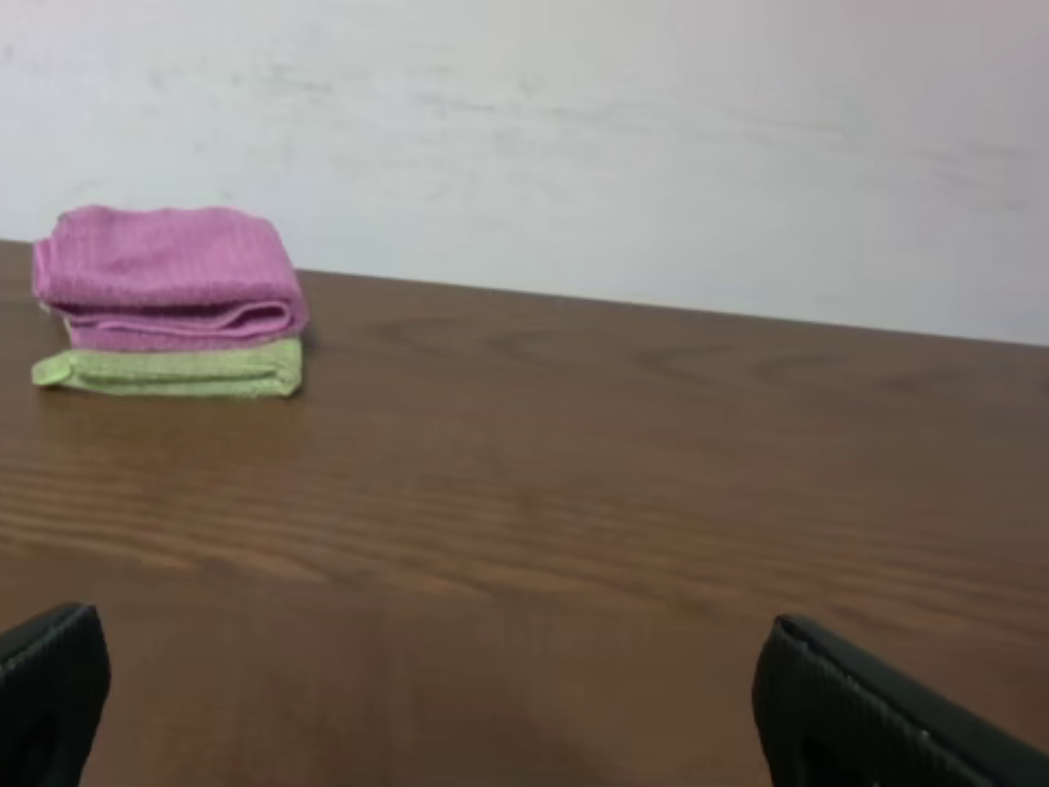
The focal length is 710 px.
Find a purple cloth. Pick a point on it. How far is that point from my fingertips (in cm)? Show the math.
Where the fingertips would meet: pixel (419, 646), depth ≈ 9.5 cm
Purple cloth: pixel (167, 280), depth ≈ 42.9 cm
Forward = object depth - fingertip depth = 42.9 - 9.5 = 33.4 cm
Right of the fingertips ≈ -15.6 cm
Down from the fingertips ≈ -10.3 cm
Straight-line distance = √(forward² + right² + down²) = √(33.4² + (-15.6)² + (-10.3)²) = 38.3 cm
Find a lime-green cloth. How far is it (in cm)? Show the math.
Position in the image: (250, 372)
Opposite edges: (33, 380), (300, 367)
Apparent size = √((300 - 33)² + (380 - 367)²) = 267 px
Real size ≈ 15.7 cm
Distance = focal length × real size / apparent size = 710 × 15.7 / 267 = 41.7 cm
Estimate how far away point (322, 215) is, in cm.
60.9
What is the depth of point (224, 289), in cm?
43.0
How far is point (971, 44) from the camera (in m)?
0.544
